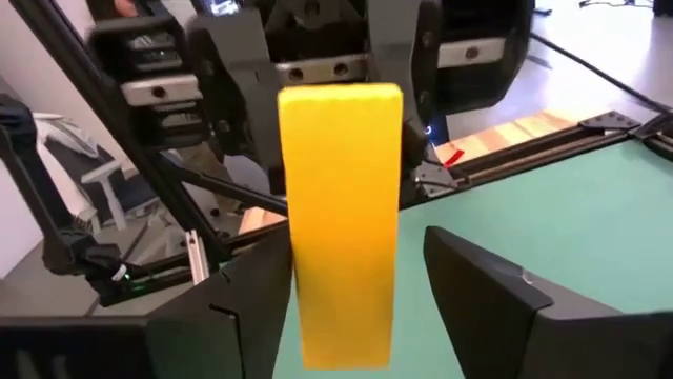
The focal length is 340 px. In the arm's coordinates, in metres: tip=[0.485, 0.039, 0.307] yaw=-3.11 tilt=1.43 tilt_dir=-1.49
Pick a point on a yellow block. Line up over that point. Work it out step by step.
Yellow block: pixel (340, 119)
Where the gripper would land: (367, 247)
Gap right in the picture ≈ 0.007 m, after correcting for the viewing angle (in raw pixels, the point is left of the landing spot)
Gap up in the picture ≈ -0.008 m, after correcting for the viewing angle (in raw pixels, the point is above the landing spot)
Picture right, in the arm's axes = (cos(yaw), sin(yaw)) = (cos(-3.11), sin(-3.11)) = (-1.000, -0.032)
Picture up, in the arm's axes = (-sin(yaw), cos(yaw)) = (0.032, -1.000)
Move = gap right × picture right + gap up × picture up = 0.007 × (-1.000, -0.032) + (-0.008) × (0.032, -1.000) = (-0.007, 0.008) m
Target = tip + move = (0.485, 0.039) + (-0.007, 0.008) = (0.478, 0.047) m
Length of the move = √((-0.007)² + 0.008²) = 0.011 m
Lined up before the move (within 0.02 m)? 0.011 < 0.02, so yes
